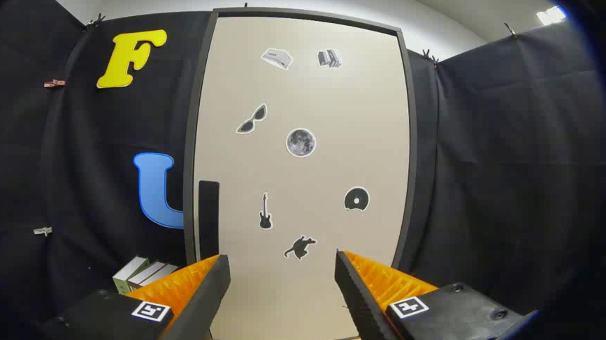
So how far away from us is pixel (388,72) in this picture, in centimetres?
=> 35.9 cm
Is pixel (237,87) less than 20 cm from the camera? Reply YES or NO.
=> NO
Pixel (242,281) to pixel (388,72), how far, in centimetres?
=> 49.5 cm
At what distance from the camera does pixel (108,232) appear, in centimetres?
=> 65.2 cm
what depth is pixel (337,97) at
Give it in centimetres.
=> 34.7 cm
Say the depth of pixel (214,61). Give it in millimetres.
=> 316 mm
